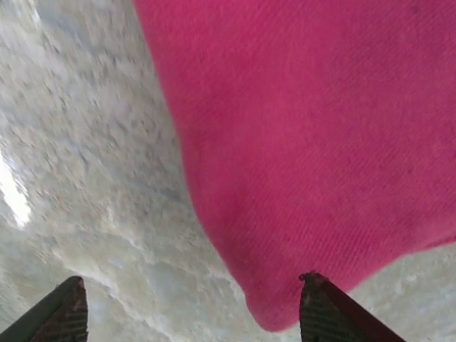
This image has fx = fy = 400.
(1) What is the distance that the fingertips are from the pants at [315, 88], in cm? Reply in plain English.
Solution: approx 6.3cm
